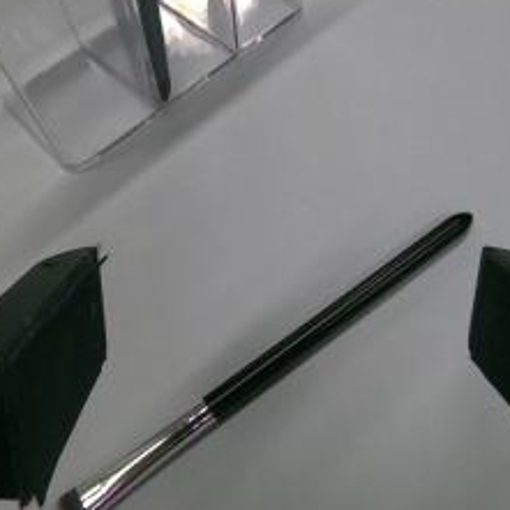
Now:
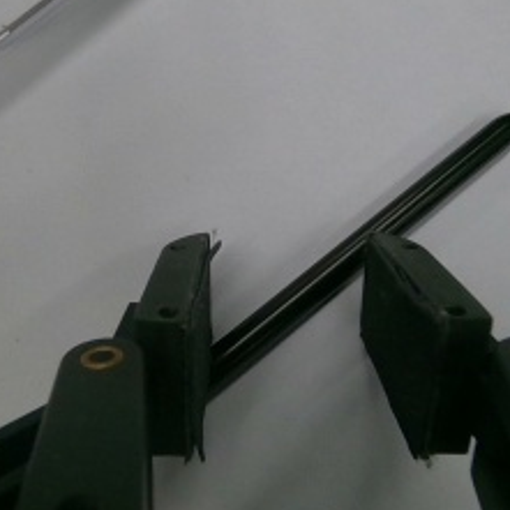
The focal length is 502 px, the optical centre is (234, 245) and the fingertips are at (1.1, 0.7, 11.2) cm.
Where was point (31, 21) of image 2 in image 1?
[115, 149]
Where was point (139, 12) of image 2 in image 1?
[193, 142]
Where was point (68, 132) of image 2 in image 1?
[138, 226]
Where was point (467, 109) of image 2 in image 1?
[429, 209]
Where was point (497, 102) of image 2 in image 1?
[452, 204]
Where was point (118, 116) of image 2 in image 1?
[175, 215]
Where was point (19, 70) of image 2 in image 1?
[105, 182]
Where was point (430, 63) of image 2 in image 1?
[402, 176]
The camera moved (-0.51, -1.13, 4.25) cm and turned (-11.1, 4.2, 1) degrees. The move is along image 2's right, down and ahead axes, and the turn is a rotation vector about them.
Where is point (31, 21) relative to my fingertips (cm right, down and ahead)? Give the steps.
Same point in image 1: (115, 149)
Lens distortion: small
With the camera's turn undone = (115, 149) rotated by (11.1, -4.2, -1) degrees = (64, 42)
Disparity in x = 64 - 31 = 33 px
Pixels from centre = 64 - 234 = -170 px
Depth = (focal length * move right - pixels from centre * move ahead) / disparity = (502 * (-0.51) - (-170) * 4.25) / 33 = (-256.02 - (-722.5)) / 33 = 466.48 / 33 = 14.1 cm
Right of the camera = (x - centre x) * depth / focal length = (31 - 234) * 14.1 / 502 = -5.7 cm
Down from the camera = (y - centre y) * depth / focal length = (21 - 245) * 14.1 / 502 = -6.3 cm
From the fingertips = (right, down, depth) - fingertips = (-5.7, -6.3, 14.1) - (1.1, 0.7, 11.2) = (-6.8, -7.0, 2.9) cm
Between the fingers? no
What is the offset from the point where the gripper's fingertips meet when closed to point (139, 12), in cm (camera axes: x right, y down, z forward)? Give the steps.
Same point in image 1: (193, 142)
Lens distortion: small
With the camera's turn undone = (193, 142) rotated by (11.1, -4.2, -1) degrees = (149, 35)
Disparity in y = 35 - 12 = 23 px
Pixels from centre = 35 - 245 = -210 px
Depth = (focal length * move down - pixels from centre * move ahead) / disparity = (502 * (-1.13) - (-210) * 4.25) / 23 = (-567.26 - (-892.5)) / 23 = 325.24 / 23 = 14.1 cm
Right of the camera = (x - centre x) * depth / focal length = (139 - 234) * 14.1 / 502 = -2.7 cm
Down from the camera = (y - centre y) * depth / focal length = (12 - 245) * 14.1 / 502 = -6.5 cm
From the fingertips = (right, down, depth) - fingertips = (-2.7, -6.5, 14.1) - (1.1, 0.7, 11.2) = (-3.8, -7.2, 2.9) cm
Between the fingers? no
